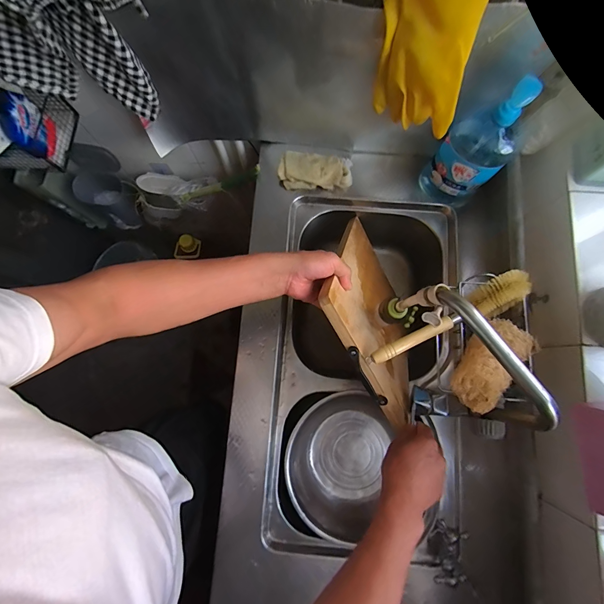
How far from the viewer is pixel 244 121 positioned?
691mm

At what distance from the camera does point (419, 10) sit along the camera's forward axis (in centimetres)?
38.8

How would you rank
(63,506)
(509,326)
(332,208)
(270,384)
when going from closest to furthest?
(63,506)
(509,326)
(270,384)
(332,208)

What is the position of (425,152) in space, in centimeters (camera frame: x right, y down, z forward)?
(28.1, -34.0, 73.9)

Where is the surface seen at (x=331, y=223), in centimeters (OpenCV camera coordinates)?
(7.0, -18.5, 76.7)

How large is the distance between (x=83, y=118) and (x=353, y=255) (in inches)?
29.26

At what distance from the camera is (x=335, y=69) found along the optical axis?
0.51 metres

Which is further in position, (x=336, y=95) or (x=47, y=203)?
(x=47, y=203)

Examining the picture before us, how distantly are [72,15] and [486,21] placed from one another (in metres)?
0.55

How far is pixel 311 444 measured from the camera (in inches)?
28.41

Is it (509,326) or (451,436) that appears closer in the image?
(509,326)

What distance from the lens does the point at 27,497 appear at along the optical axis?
0.21 metres

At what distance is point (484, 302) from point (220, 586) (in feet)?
2.18

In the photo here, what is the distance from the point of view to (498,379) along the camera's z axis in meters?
0.41

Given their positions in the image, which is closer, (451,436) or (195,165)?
(451,436)

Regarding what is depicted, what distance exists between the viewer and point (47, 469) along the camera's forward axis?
22.8cm

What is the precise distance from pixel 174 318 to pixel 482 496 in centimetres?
72.9

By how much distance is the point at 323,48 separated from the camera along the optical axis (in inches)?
18.64

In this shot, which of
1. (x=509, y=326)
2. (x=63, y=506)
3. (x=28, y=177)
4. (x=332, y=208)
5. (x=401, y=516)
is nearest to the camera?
(x=63, y=506)

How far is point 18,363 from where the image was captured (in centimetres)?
25.3

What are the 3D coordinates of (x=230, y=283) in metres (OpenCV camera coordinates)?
(-0.095, -0.024, 0.433)

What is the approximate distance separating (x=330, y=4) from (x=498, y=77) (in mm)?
294

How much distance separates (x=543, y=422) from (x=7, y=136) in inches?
40.31
